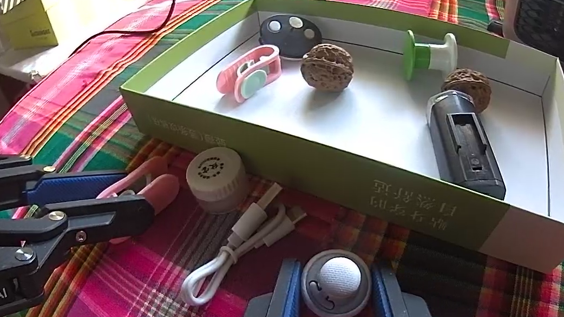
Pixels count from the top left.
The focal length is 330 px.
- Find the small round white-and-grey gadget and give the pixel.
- (335,284)
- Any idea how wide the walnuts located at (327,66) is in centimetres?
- About 3.1 cm across.
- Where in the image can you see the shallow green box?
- (325,153)
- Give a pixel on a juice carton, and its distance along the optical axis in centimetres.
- There isn't a juice carton in this view.
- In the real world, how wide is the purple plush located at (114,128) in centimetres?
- I can't find the purple plush in this picture.
